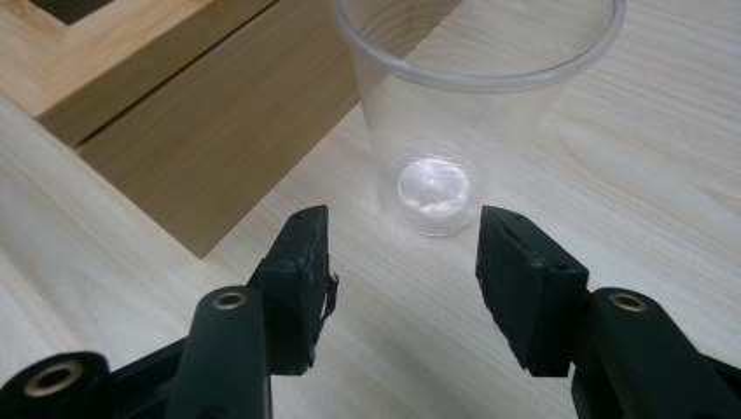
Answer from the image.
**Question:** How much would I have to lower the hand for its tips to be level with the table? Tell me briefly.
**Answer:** The tips are 4.8 cm up.

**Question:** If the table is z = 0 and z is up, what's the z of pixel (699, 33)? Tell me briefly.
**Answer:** It's 0.0 cm up.

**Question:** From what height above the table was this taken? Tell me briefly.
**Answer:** The camera is at 15.0 cm.

